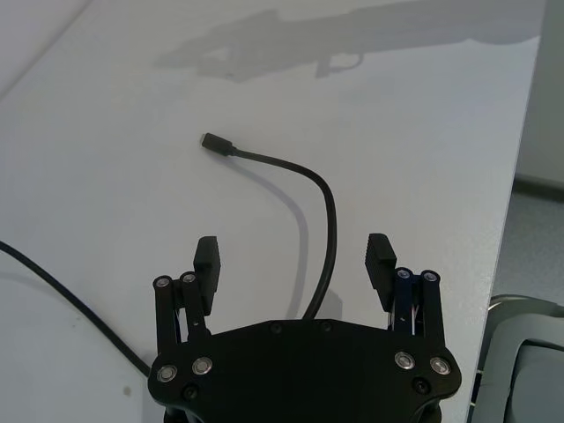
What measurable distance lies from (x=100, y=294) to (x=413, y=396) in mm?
258

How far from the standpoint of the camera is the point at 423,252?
0.789 feet

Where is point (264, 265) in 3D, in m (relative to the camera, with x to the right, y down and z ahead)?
(-0.012, 0.039, 0.258)

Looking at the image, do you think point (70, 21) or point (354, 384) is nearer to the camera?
point (354, 384)

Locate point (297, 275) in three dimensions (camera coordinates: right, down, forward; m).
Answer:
(0.012, 0.045, 0.249)

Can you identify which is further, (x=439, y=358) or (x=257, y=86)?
(x=257, y=86)

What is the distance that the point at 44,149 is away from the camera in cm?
37.2

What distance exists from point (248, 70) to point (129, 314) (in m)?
0.275

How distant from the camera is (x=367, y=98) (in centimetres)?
32.7

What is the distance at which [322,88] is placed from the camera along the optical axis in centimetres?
34.4

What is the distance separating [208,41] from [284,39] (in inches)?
3.92

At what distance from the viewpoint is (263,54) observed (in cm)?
39.4

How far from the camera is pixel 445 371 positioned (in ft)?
0.337

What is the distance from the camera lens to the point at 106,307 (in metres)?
0.269

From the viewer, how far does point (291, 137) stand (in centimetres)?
31.8

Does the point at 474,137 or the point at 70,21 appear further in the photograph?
the point at 70,21

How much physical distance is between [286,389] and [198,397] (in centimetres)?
2.5
